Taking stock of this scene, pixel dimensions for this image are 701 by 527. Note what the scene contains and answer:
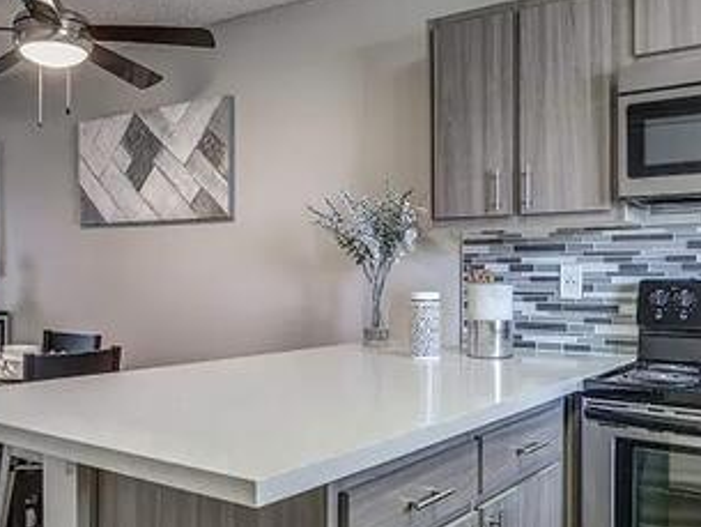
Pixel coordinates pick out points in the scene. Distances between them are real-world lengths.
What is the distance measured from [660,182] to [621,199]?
0.44ft

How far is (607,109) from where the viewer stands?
2344mm

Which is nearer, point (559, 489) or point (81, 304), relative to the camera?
point (559, 489)

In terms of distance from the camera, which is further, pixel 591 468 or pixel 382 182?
pixel 382 182

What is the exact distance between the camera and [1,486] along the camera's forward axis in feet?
6.91

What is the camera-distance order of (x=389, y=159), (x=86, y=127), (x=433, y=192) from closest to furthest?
(x=433, y=192) < (x=389, y=159) < (x=86, y=127)

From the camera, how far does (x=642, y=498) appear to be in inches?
79.0

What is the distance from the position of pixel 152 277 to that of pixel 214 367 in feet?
6.33

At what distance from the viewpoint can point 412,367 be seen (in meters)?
2.30

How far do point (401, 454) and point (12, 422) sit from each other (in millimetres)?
704

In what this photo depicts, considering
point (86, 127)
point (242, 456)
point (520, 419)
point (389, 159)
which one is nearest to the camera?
point (242, 456)

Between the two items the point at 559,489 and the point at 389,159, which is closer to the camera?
the point at 559,489

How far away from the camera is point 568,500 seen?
215 centimetres

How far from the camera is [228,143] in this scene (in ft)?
12.4

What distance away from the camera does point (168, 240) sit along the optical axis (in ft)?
13.2

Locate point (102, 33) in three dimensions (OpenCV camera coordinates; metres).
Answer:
(-0.91, -0.84, 2.82)

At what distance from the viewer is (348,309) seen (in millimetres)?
3326

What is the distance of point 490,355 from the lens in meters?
2.51

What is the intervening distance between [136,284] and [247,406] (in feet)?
9.02

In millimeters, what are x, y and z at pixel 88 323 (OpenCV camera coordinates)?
(-1526, 351, 4432)

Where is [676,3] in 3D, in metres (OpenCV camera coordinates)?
(0.93, -0.74, 2.19)

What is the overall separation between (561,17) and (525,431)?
1321 mm

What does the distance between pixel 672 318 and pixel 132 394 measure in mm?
1684
